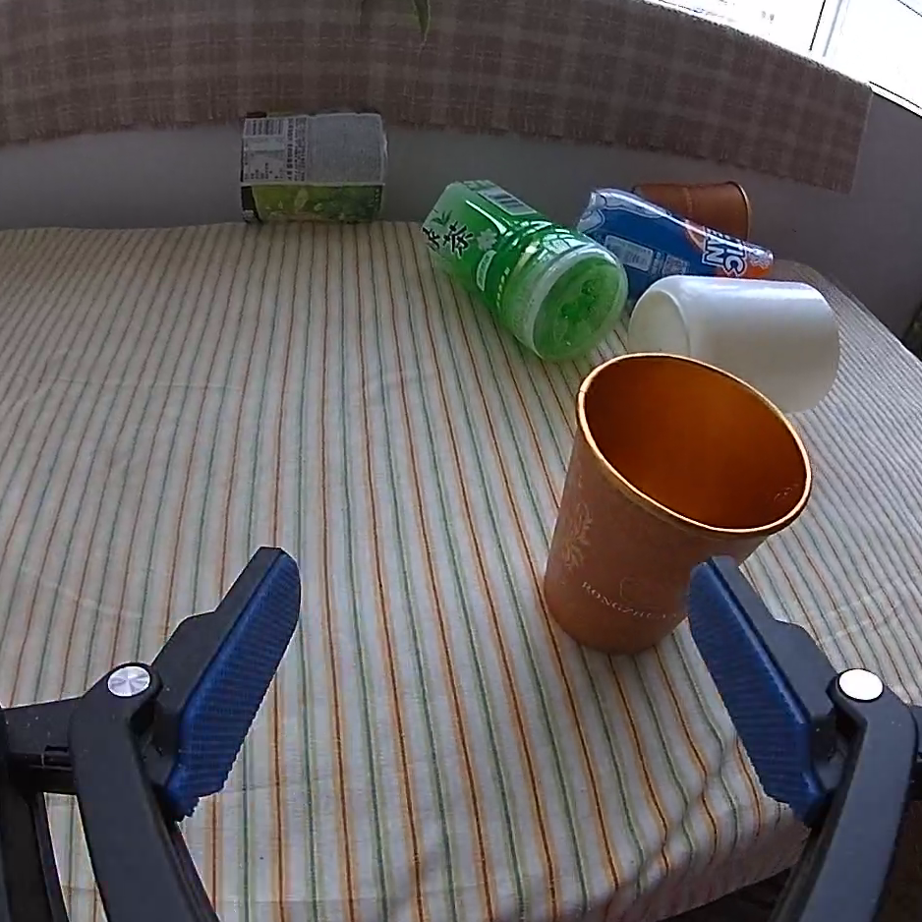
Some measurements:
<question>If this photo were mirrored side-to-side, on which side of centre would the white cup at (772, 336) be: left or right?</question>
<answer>Left.</answer>
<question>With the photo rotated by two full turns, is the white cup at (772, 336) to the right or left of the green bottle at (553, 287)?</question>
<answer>Right.</answer>
